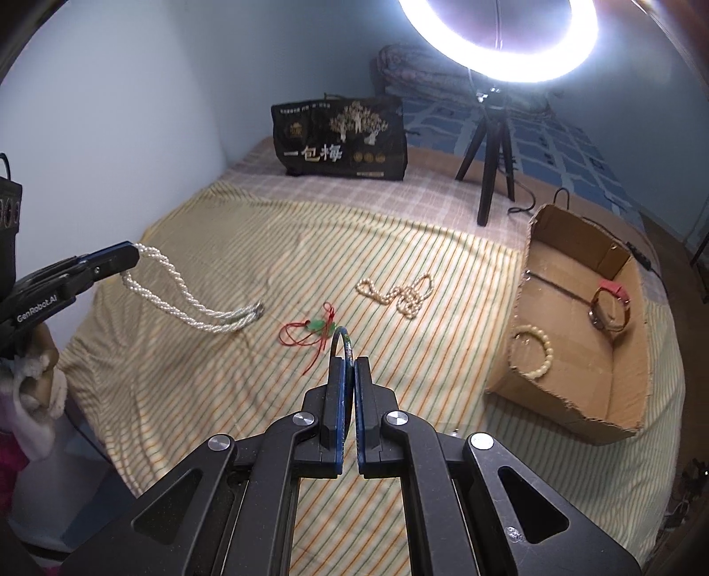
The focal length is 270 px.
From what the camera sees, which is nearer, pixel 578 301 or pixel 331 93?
pixel 578 301

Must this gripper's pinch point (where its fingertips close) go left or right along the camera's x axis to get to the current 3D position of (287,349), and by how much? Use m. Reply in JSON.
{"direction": "left", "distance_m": 0.063}

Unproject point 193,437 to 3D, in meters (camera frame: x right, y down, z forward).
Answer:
(-0.156, 0.145, 0.216)

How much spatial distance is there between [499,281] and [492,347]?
89mm

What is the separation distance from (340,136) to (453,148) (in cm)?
30.8

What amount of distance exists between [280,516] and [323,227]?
14.07 inches

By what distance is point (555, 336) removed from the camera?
0.23 metres

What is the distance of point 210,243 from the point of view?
0.38 metres

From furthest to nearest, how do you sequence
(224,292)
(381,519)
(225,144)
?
(225,144)
(224,292)
(381,519)

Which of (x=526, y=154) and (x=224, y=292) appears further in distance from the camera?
(x=526, y=154)

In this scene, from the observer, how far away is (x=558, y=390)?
19.4cm

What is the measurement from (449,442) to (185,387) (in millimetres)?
285

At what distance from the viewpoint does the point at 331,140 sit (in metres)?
0.42

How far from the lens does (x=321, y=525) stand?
0.16 metres

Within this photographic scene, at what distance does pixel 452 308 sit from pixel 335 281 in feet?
0.44

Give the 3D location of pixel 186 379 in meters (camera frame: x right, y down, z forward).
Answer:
(-0.181, 0.095, 0.256)

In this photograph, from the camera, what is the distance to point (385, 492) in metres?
0.18

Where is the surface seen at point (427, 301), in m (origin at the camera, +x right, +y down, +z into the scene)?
(0.085, 0.007, 0.285)

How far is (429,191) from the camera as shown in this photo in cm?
41.1

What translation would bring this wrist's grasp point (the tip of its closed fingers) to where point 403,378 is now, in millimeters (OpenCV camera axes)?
(49, 40, 108)

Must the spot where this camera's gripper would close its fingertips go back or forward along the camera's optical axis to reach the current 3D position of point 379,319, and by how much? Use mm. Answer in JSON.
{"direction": "forward", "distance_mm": 147}

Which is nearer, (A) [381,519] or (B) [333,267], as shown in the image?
(A) [381,519]

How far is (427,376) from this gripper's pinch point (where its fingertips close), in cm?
13.3

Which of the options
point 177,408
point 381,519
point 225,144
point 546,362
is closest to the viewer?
point 381,519

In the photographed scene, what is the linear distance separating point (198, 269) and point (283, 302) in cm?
15.7

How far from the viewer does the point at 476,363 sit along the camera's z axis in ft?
0.77

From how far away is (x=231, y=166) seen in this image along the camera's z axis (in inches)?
21.82
